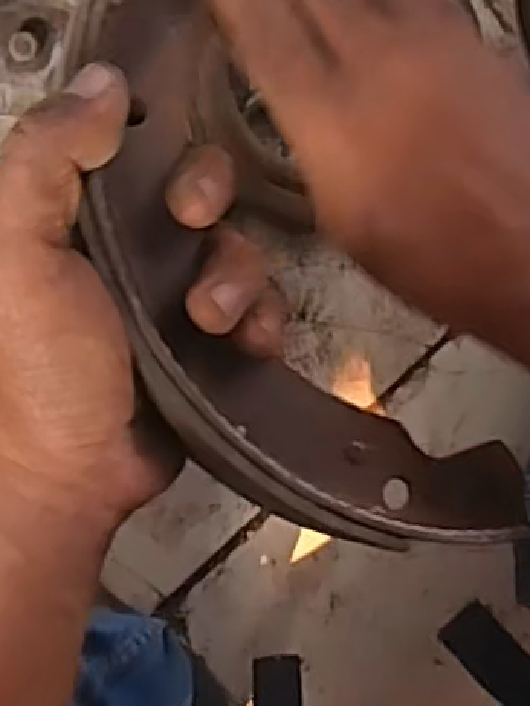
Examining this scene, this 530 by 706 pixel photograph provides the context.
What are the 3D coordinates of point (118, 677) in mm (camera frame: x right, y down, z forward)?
(-86, 191, 581)

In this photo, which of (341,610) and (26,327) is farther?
(341,610)

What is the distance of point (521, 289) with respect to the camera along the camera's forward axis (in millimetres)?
267

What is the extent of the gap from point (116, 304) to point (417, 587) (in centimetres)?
50.7

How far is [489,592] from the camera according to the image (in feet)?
2.303

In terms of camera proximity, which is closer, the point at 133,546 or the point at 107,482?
the point at 107,482

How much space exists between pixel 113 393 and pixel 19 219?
0.051 metres

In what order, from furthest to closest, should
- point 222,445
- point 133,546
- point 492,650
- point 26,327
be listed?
point 133,546
point 492,650
point 222,445
point 26,327

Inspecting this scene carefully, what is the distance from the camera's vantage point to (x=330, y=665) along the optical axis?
711mm

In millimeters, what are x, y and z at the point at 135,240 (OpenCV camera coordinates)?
(-37, -32, 272)

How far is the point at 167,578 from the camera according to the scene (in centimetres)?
71.1

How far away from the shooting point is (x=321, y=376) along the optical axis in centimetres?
71.2

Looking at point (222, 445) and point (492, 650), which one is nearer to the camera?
point (222, 445)

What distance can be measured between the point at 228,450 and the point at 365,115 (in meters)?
0.099

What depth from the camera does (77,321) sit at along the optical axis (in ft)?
0.784

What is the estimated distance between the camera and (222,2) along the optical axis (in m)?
0.279

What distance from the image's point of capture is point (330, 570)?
71.3 cm

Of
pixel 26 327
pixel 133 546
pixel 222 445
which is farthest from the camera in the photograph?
pixel 133 546

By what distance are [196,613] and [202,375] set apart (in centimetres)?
47.4

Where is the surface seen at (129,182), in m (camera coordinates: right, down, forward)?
(-0.039, -0.049, 0.273)

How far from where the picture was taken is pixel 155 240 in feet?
0.902

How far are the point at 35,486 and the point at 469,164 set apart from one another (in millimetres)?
145

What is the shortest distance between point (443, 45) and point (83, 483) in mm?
161
